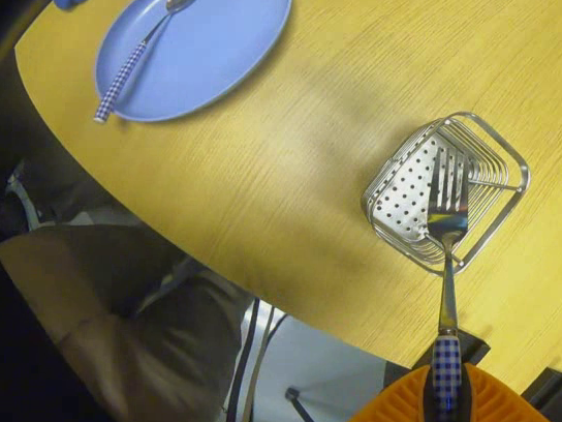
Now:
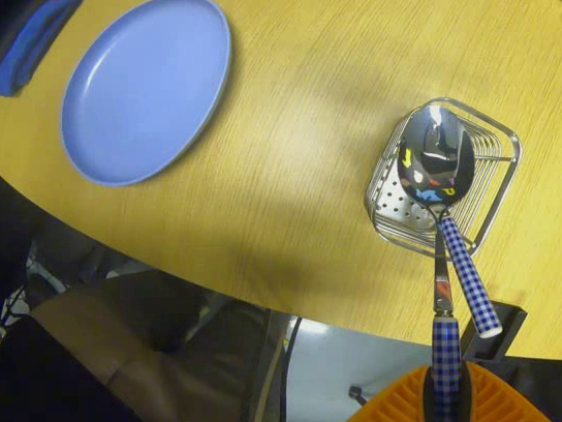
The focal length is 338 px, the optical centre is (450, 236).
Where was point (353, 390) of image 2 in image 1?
[290, 392]
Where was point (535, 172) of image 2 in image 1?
[531, 211]
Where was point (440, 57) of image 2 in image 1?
[472, 80]
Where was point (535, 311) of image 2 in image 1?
[498, 348]
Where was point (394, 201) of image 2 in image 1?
[389, 206]
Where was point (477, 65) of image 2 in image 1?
[504, 96]
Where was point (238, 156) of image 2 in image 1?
[252, 123]
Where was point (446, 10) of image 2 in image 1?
[491, 38]
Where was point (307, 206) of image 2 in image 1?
[302, 191]
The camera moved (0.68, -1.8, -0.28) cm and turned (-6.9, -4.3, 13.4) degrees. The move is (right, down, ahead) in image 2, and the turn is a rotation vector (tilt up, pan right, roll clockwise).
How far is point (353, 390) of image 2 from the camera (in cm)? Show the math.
Match in image 1: (290, 392)
Lens distortion: too large to triangulate
Estimated depth ≈ 109.5 cm
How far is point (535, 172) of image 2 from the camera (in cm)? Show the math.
Match in image 1: (531, 211)
Lens distortion: too large to triangulate
Estimated depth ≈ 32.2 cm
